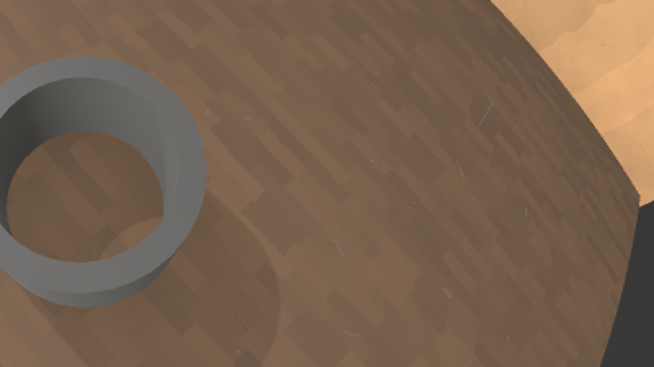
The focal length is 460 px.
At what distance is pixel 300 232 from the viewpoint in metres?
0.234

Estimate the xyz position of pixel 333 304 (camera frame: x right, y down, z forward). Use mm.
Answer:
(4, 61, 228)

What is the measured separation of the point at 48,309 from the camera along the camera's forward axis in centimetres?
16.5

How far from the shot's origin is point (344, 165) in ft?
0.862

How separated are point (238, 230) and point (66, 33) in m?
0.146

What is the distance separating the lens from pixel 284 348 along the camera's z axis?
0.208 m

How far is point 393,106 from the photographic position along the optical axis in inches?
11.77

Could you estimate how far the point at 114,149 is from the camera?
20.5 cm

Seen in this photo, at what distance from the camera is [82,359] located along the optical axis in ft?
0.539

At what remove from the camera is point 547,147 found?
0.371m

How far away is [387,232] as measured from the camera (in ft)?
0.851

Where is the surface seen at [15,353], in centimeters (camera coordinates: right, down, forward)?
(-12.9, 7.4, 15.1)

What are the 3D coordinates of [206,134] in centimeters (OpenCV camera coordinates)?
(-6.2, -2.6, 23.0)
